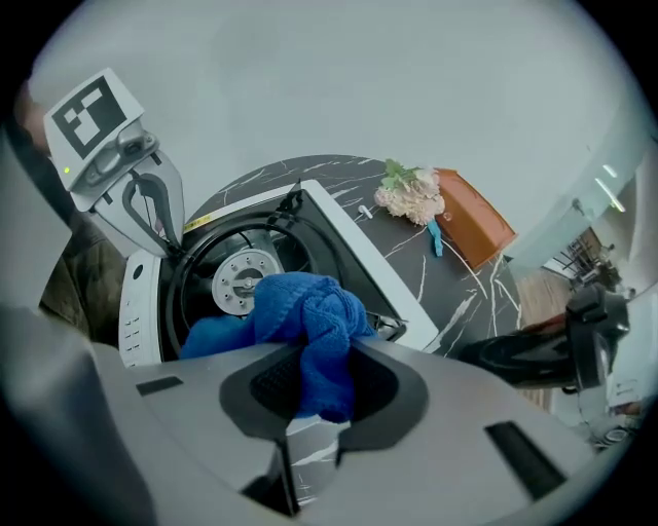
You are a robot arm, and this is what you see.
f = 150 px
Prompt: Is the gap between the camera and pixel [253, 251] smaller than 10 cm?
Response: no

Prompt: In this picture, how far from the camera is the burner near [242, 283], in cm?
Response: 14 cm

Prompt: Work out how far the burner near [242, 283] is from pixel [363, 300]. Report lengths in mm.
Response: 115 mm

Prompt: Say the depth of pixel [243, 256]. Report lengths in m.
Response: 0.15 m

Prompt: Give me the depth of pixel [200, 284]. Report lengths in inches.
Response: 5 in

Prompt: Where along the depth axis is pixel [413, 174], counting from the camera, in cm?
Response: 25 cm

